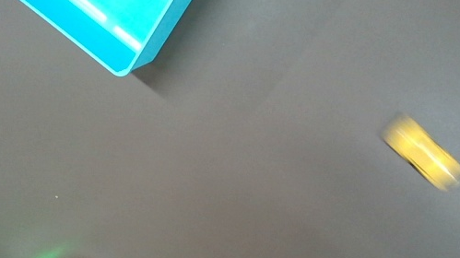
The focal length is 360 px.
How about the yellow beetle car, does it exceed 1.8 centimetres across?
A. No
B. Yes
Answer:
B
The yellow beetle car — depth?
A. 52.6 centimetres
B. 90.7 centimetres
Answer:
A
